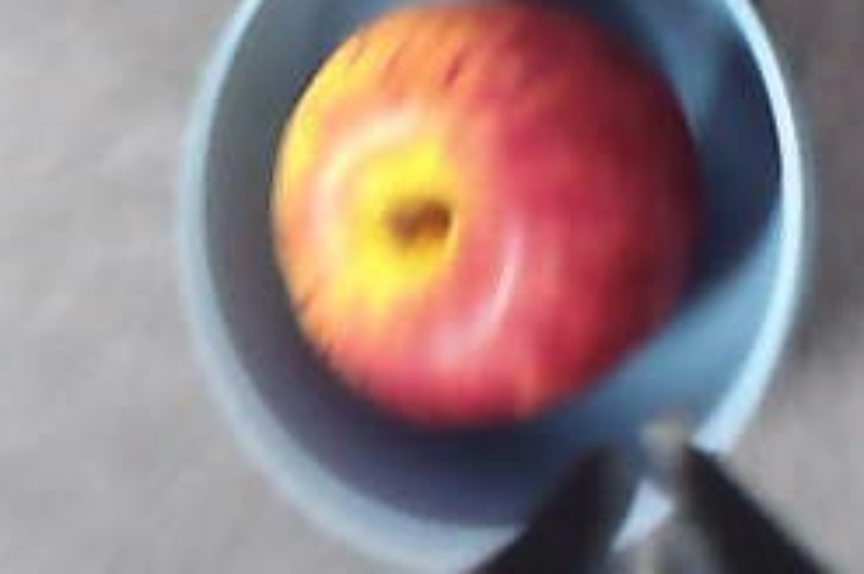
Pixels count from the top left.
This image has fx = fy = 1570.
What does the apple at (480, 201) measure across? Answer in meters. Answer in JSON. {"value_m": 0.075}
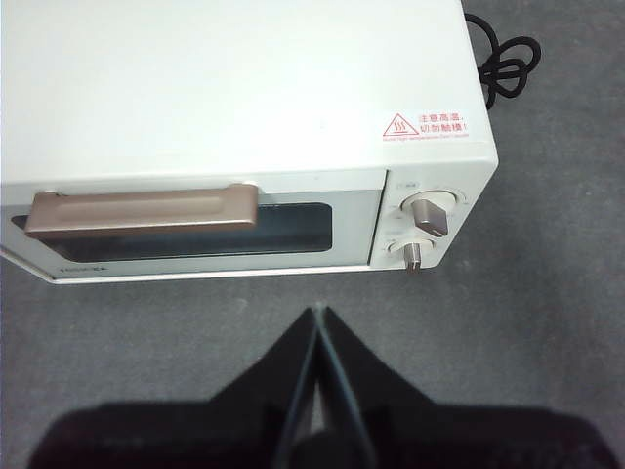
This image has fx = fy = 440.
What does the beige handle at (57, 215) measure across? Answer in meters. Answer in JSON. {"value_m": 0.024}
